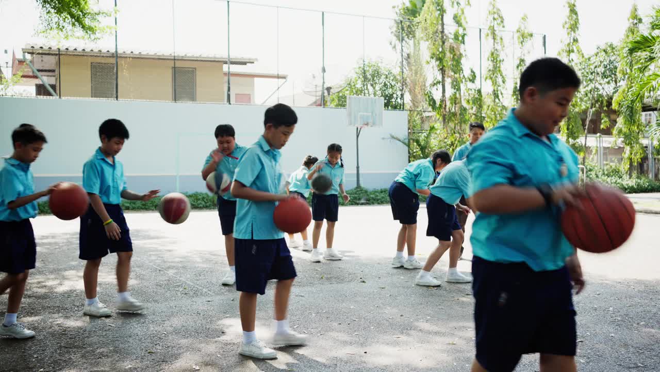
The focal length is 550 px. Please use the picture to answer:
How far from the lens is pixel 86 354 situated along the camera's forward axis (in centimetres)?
421

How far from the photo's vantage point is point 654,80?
15203 mm

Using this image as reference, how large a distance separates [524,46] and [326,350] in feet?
87.3

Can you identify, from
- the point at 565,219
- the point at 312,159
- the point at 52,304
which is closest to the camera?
the point at 565,219

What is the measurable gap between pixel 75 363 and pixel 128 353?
0.38 m

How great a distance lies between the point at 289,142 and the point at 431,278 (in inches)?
708

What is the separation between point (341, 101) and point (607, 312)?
25567 millimetres

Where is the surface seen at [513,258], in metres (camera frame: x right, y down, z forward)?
(0.79, 0.31, 2.38)

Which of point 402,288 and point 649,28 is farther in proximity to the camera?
point 649,28

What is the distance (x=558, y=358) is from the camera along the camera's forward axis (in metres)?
2.41

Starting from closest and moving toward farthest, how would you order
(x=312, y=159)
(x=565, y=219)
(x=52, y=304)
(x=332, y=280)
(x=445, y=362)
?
1. (x=565, y=219)
2. (x=445, y=362)
3. (x=52, y=304)
4. (x=332, y=280)
5. (x=312, y=159)

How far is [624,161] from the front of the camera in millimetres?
26156

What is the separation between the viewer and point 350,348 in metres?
4.37

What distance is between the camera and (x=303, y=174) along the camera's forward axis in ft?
31.0

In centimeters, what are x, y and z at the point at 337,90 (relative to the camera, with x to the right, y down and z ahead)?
(37, -466, 2702)

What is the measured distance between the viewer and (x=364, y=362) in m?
4.04

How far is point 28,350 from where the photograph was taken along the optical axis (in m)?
4.32

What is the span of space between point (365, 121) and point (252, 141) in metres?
5.17

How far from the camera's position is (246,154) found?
4.07 metres

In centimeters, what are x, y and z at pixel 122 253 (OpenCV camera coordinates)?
(-197, 64, 524)

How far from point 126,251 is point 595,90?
3006 centimetres

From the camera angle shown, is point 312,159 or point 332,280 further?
point 312,159

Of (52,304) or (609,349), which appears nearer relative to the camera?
(609,349)
